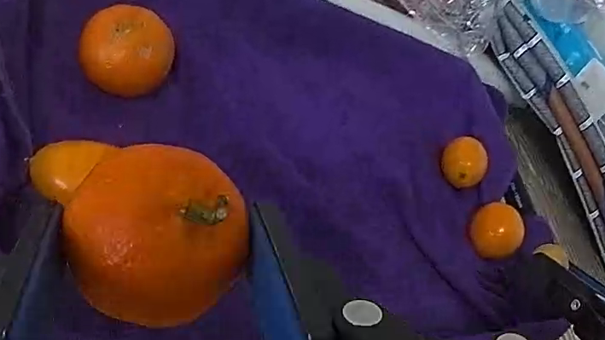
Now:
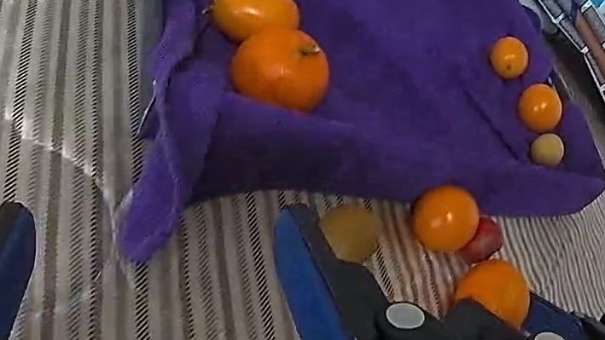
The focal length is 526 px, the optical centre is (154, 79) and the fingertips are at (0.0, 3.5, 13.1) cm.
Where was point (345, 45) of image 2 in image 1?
[247, 166]
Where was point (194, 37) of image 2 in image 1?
out of view
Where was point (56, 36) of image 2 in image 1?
out of view
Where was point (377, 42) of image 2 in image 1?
[292, 156]
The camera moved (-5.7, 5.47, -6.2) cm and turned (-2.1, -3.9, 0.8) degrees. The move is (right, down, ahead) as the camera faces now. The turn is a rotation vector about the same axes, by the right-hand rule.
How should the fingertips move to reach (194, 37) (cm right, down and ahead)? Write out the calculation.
Same point in image 1: out of view, so can't triangulate
Depth ≈ 20.5 cm
Right of the camera = (x - centre x) × depth / focal length = (194 - 154) × 20.5 / 526 = 1.6 cm
Down from the camera = (y - centre y) × depth / focal length = (37 - 79) × 20.5 / 526 = -1.6 cm
Offset = (right, down, depth) - fingertips = (1.6, -1.6, 20.5) - (0.0, 3.5, 13.1) = (1.6, -5.1, 7.4) cm
Would closing now pinch that exact spot? no
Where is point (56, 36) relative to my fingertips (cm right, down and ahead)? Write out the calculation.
Same point in image 1: out of view, so can't triangulate
Depth ≈ 22.7 cm
Right of the camera = (x - centre x) × depth / focal length = (56 - 154) × 22.7 / 526 = -4.2 cm
Down from the camera = (y - centre y) × depth / focal length = (36 - 79) × 22.7 / 526 = -1.9 cm
Offset = (right, down, depth) - fingertips = (-4.2, -1.9, 22.7) - (0.0, 3.5, 13.1) = (-4.2, -5.4, 9.6) cm
Would closing now pinch that exact spot? no
